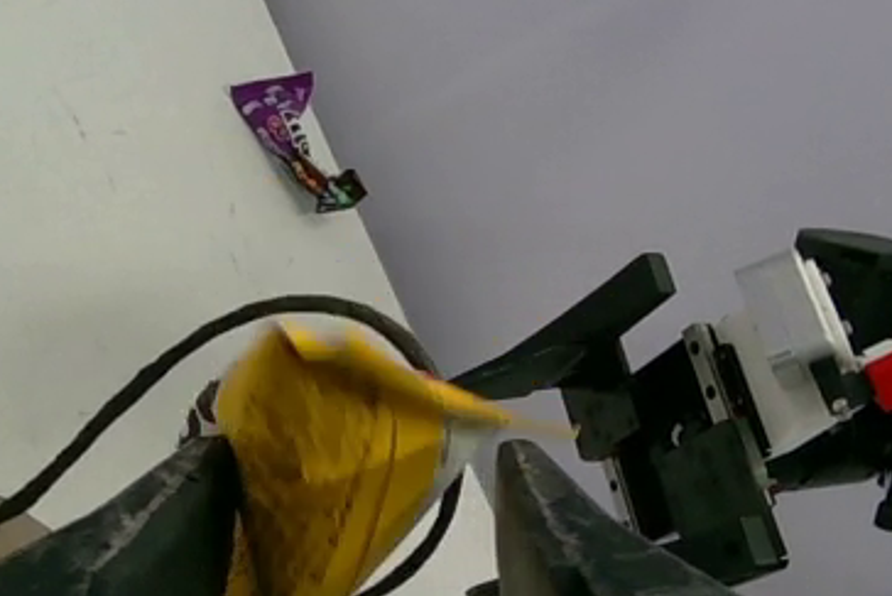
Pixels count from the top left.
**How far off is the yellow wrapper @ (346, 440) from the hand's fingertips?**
14mm

